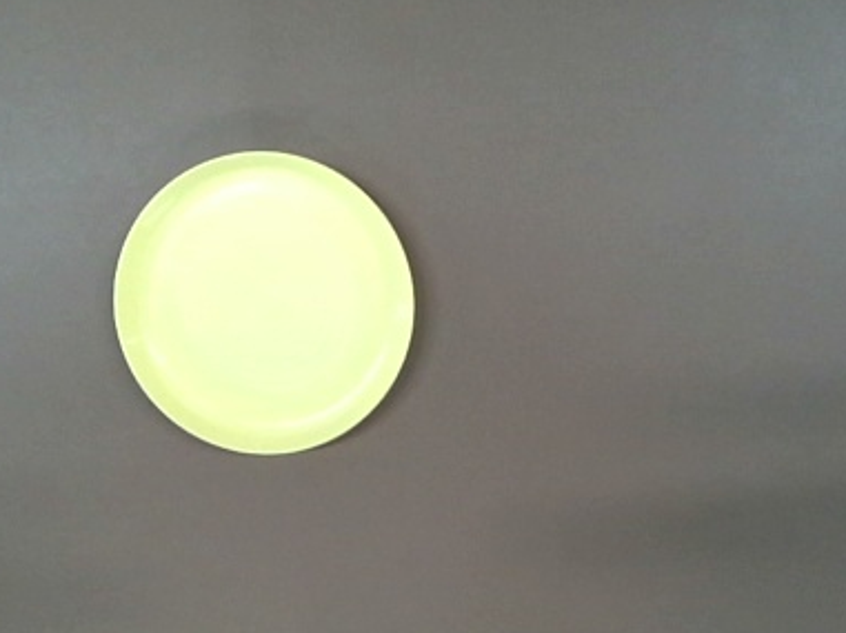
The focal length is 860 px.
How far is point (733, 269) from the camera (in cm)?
52.5
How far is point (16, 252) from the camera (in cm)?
55.1
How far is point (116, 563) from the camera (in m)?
0.584
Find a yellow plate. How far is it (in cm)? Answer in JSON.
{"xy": [265, 303], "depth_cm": 54.1}
